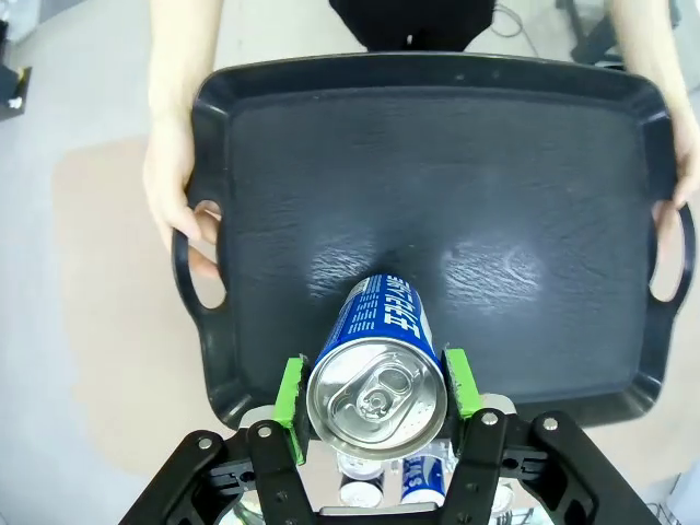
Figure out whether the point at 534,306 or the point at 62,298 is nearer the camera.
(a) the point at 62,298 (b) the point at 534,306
(b) the point at 534,306
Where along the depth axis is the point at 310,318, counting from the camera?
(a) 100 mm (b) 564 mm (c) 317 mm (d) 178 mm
(c) 317 mm
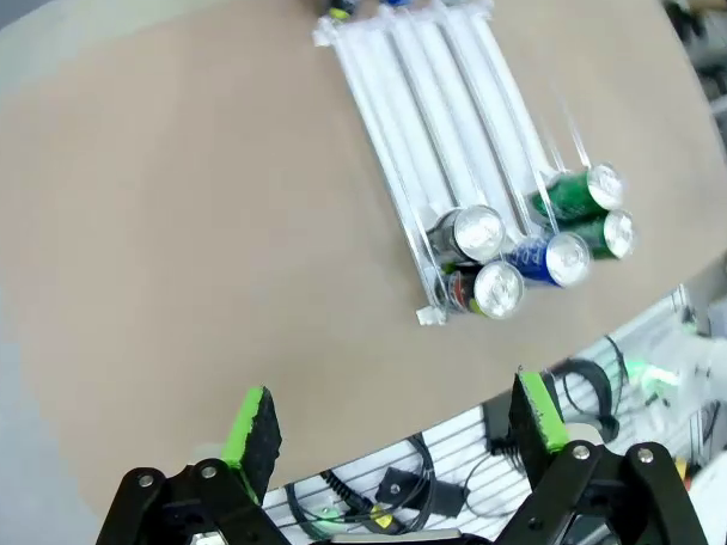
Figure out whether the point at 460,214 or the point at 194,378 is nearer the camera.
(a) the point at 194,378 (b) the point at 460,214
(b) the point at 460,214
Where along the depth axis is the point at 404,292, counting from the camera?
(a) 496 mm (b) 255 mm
(a) 496 mm
